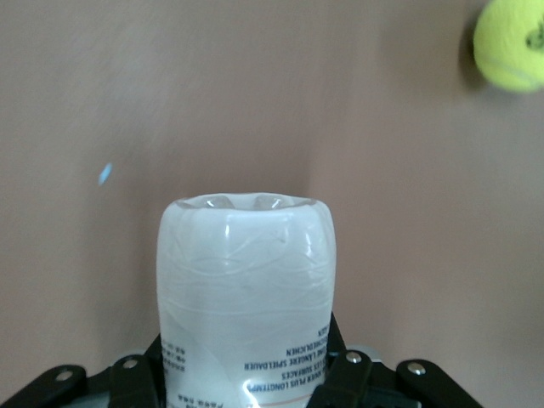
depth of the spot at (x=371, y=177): 0.225 meters.
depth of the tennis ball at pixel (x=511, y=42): 0.192 meters.
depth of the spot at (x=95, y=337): 0.190 meters.
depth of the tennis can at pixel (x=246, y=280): 0.109 meters.
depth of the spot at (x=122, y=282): 0.189 meters.
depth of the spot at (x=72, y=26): 0.163 meters.
